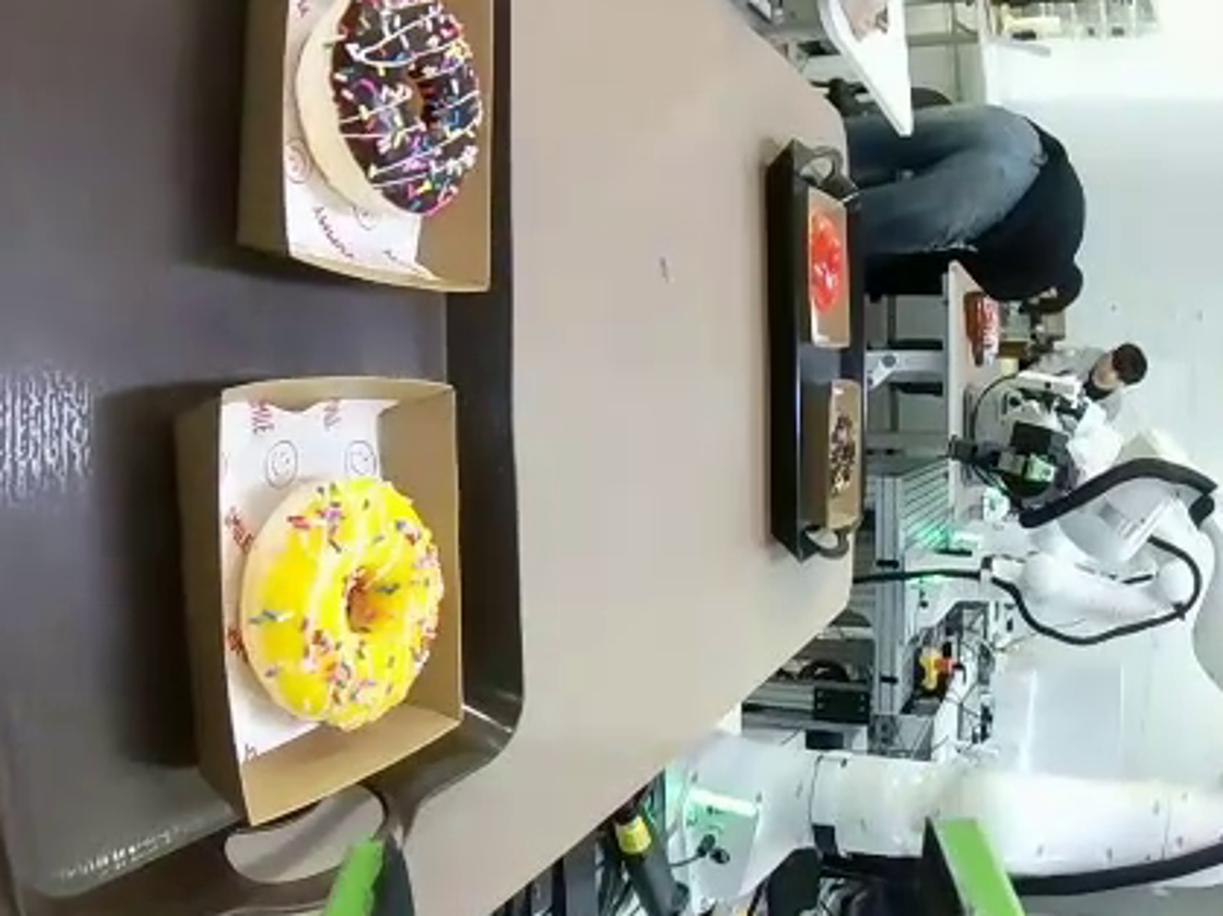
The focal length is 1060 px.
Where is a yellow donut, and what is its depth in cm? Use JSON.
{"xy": [340, 602], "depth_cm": 36.2}
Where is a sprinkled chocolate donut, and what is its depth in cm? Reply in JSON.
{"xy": [407, 94], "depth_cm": 36.8}
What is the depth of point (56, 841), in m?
0.286
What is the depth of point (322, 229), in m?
0.386
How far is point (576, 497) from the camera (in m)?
0.604
